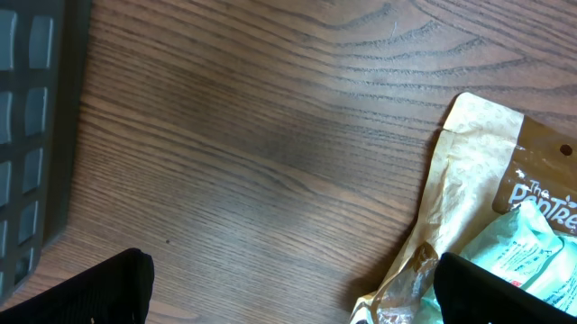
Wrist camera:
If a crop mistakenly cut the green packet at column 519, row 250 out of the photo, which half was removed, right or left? Right
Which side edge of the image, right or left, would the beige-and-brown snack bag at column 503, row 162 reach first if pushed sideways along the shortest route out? Right
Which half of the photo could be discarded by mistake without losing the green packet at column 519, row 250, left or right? Left
